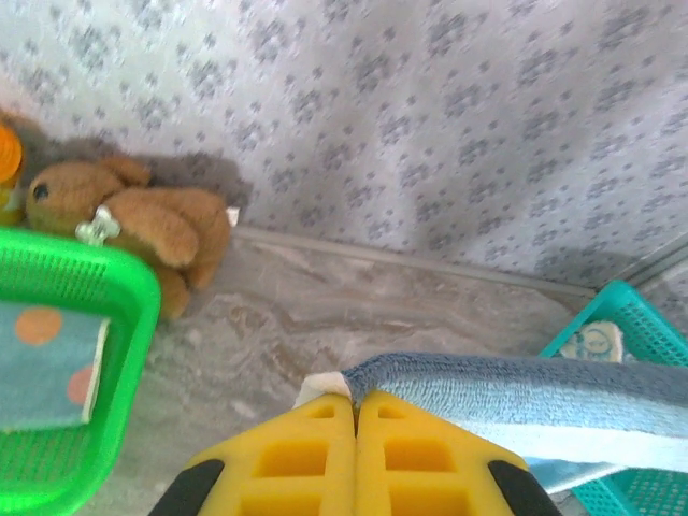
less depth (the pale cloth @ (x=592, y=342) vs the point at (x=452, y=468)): the point at (x=452, y=468)
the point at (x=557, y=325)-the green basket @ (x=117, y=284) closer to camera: the green basket @ (x=117, y=284)
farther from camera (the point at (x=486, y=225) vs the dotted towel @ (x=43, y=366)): the point at (x=486, y=225)
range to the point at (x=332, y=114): 51.5 centimeters
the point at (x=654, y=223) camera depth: 71.7 centimeters
